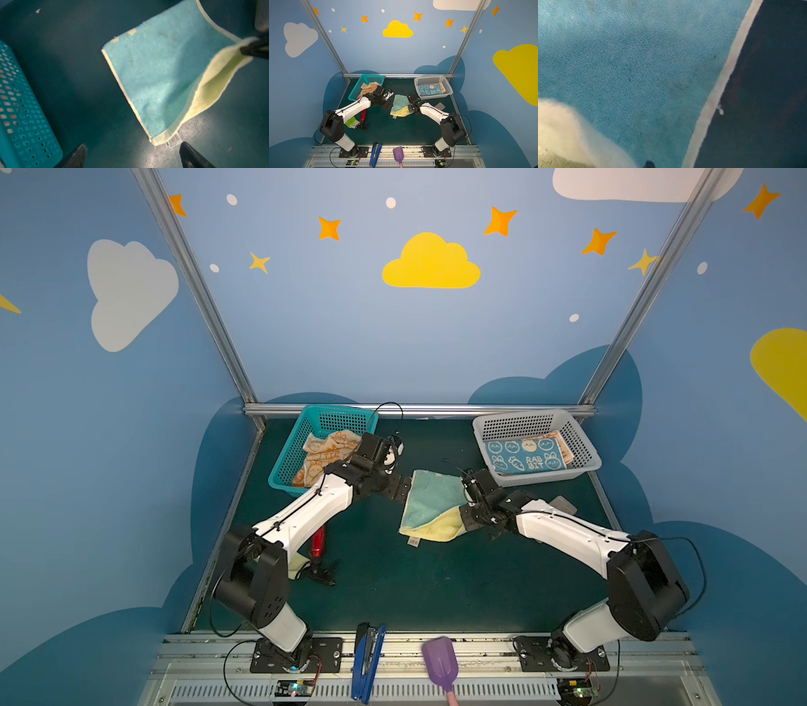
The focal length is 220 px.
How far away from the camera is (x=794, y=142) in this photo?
0.21 meters

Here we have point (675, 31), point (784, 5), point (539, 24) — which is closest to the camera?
point (539, 24)

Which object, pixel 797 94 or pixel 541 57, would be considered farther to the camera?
pixel 797 94

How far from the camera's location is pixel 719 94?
0.598ft

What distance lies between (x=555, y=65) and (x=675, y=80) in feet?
0.28

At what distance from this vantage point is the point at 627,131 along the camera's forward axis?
0.16 meters

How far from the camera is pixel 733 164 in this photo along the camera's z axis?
19.4cm

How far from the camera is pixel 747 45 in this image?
189mm

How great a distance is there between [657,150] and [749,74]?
0.09 metres

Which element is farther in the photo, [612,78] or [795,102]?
[795,102]

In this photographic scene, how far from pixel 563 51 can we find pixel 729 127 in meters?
0.14

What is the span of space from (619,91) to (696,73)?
5.9 cm

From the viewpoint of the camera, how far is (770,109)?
0.20 meters

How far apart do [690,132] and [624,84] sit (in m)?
0.06

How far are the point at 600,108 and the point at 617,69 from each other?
0.03m

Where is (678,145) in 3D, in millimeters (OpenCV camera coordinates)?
(2, 40, 172)

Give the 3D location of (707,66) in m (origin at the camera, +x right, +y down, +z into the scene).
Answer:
(0.024, -0.013, 0.179)

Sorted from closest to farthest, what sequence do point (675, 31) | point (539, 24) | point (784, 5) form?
point (539, 24) → point (675, 31) → point (784, 5)

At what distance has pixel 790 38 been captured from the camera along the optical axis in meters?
0.20

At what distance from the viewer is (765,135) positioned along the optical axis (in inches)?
7.85

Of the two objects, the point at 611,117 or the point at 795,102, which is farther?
the point at 795,102

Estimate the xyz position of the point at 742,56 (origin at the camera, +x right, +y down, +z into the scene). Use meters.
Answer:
(0.052, -0.022, 0.189)

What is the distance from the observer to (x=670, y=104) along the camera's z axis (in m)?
0.17
